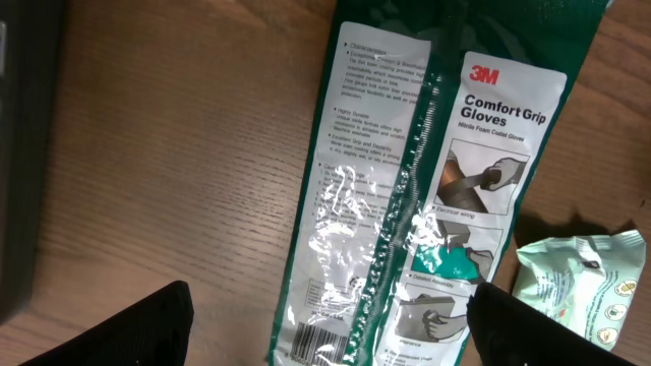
To reach the package located at [451, 71], the hand has to go right.
I need to move sideways to line up with the barcode, and the move is 0.6 centimetres to the left.
Pointing the TCP at the package located at [451, 71] means moving it in the image up.
The axial distance from the jaws to the package located at [451, 71] is 11.5 centimetres.
Only counting the approach direction, the barcode is forward of the fingertip plane by 8.5 centimetres.
